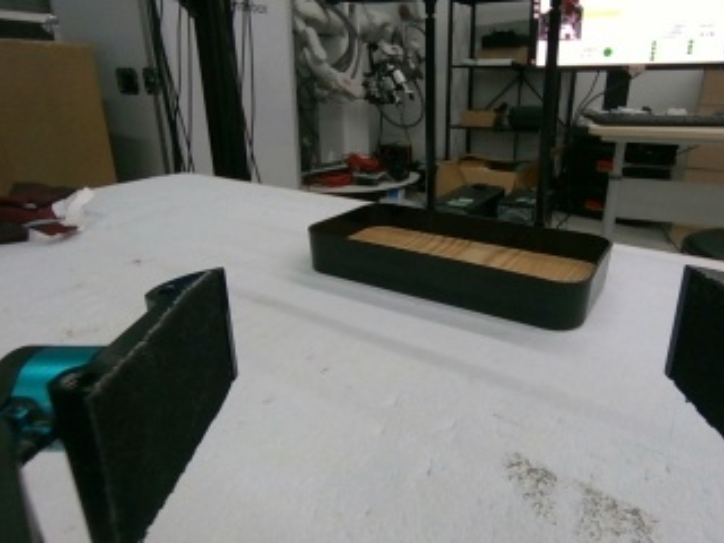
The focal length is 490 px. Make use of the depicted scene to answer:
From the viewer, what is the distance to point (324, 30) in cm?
282.4

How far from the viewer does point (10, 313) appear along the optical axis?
313mm

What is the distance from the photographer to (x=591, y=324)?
0.272 metres

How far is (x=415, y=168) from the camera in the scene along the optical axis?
11.102ft

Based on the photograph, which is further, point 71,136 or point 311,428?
point 71,136

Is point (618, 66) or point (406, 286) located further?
point (618, 66)

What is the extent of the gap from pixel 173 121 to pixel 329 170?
1724 millimetres

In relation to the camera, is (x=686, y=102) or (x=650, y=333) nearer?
(x=650, y=333)

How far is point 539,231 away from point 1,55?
192.5 cm

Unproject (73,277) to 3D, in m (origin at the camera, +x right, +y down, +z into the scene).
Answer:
(-0.205, 0.004, 0.365)

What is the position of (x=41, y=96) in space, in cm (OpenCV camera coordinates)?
(-107.9, -59.4, 173.7)

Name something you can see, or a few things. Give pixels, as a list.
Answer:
- wooden floor (458, 250)

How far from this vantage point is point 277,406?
0.217m

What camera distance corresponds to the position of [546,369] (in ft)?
0.762

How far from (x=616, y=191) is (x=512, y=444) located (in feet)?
5.694

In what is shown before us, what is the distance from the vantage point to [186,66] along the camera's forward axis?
1.485 meters

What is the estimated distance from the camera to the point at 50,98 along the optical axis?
5.769ft

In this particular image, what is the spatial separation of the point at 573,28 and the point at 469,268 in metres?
1.552
